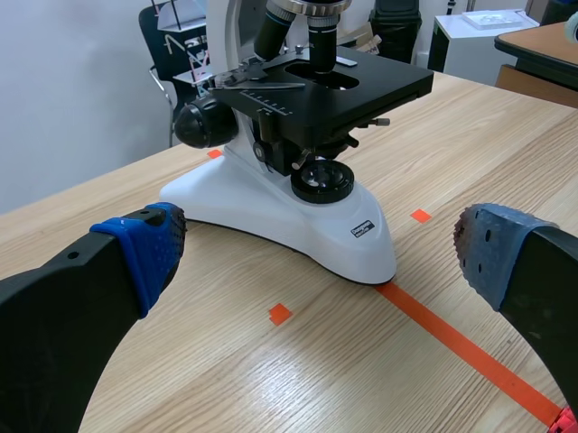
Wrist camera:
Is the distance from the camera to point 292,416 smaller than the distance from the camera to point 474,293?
yes
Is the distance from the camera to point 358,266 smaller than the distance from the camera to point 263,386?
no
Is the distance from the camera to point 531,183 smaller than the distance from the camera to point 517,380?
no
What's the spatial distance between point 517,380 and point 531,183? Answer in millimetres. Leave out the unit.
290
